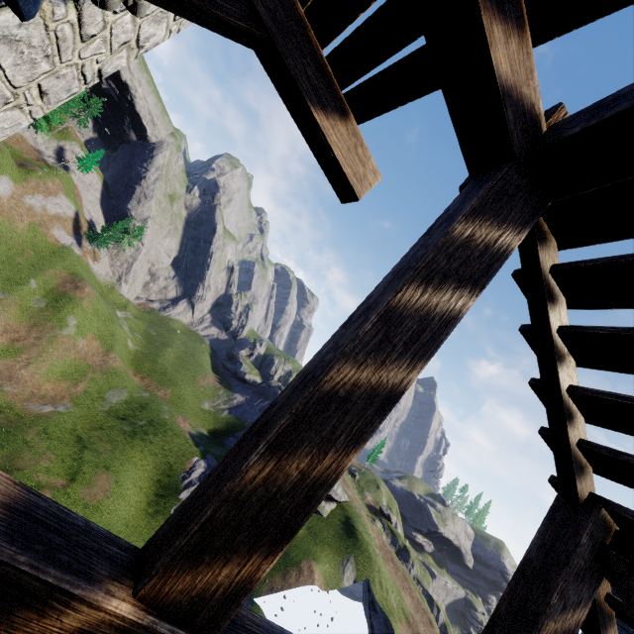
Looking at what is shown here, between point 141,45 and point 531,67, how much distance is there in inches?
205

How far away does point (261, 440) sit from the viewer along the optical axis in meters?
1.23

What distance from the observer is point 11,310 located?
3897cm

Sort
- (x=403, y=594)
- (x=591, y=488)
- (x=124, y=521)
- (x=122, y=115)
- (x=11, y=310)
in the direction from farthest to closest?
(x=122, y=115) > (x=403, y=594) > (x=11, y=310) > (x=124, y=521) > (x=591, y=488)

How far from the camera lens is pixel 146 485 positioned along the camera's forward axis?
122 ft

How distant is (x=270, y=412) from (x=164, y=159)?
9160 centimetres

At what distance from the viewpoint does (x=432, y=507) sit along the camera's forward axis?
7825cm

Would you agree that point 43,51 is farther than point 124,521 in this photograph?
No

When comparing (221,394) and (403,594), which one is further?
(221,394)

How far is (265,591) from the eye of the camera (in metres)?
30.9

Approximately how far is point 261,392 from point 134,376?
2622 cm

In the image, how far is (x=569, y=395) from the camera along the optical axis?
200cm

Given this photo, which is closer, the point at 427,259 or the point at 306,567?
the point at 427,259

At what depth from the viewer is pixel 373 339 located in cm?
136

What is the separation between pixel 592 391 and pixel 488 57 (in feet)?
6.15

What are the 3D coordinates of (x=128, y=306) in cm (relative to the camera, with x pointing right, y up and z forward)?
(-3918, 216, 6581)

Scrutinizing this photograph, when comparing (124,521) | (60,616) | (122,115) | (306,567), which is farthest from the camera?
(122,115)

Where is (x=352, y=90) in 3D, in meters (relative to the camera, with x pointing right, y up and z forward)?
(0.27, 1.74, 2.44)

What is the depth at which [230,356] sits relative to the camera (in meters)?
79.0

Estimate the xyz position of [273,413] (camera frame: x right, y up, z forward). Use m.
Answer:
(-0.18, -0.40, 1.33)

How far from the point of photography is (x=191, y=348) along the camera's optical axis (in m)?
71.1

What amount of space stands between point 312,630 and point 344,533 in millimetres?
13975

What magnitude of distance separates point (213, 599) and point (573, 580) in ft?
6.95
